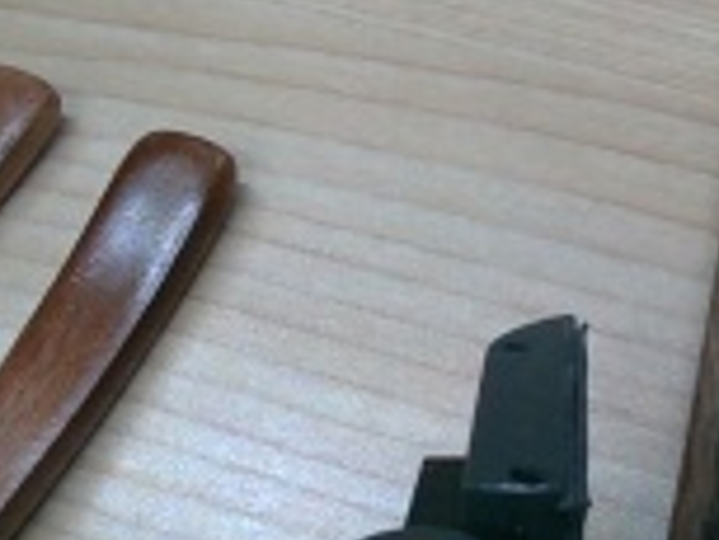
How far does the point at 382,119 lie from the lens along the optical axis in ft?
0.513

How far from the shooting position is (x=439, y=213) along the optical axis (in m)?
0.144

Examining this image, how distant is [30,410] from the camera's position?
132 mm

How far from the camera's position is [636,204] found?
13.9 cm

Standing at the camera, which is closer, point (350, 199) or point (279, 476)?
point (279, 476)

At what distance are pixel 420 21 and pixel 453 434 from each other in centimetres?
7.2

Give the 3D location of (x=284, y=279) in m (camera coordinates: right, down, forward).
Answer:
(-0.009, 0.001, 0.144)

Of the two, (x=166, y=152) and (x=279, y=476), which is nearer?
(x=279, y=476)

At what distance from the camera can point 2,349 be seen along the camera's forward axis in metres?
0.147

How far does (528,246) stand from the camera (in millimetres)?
138

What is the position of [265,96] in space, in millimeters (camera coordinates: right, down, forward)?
(-13, -26, 163)

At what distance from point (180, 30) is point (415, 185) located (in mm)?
52

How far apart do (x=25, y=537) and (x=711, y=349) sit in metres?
0.086

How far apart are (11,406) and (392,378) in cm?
4.5

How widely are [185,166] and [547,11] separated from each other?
61mm

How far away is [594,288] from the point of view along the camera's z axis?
0.435ft

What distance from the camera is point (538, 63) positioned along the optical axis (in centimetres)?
15.6

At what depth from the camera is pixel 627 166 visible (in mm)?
142

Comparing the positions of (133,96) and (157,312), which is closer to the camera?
(157,312)

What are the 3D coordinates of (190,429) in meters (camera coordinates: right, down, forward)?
(-0.020, 0.020, 0.134)
